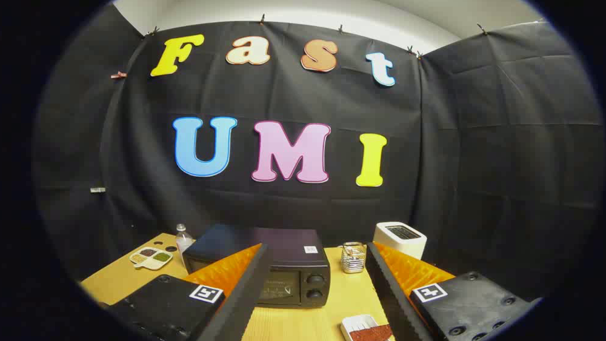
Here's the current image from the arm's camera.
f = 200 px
**what's the gap in depth from the shut black metal toaster oven @ (276,271) to the spot at (372,67)
No need to be exact.**
about 63 centimeters

**Next: depth of the spot at (299,115) minus depth of the spot at (334,275). No need to be exact.**
about 36 centimeters

**How far is the spot at (208,106) from me, looking through this camera? No need to be exact.**
about 84 centimeters

**How far off is the spot at (466,128) from whoever took this picture? No need to be exact.**
about 81 centimeters

**Tell me the distance from the viewpoint to the spot at (235,31). No need to be exact.**
about 83 centimeters

**Depth reading at the spot at (227,58)? No need to be exact.**
about 84 centimeters

**Give an estimate of the distance between the spot at (227,58) and the spot at (299,115). No need to be exact.**
about 55 centimeters

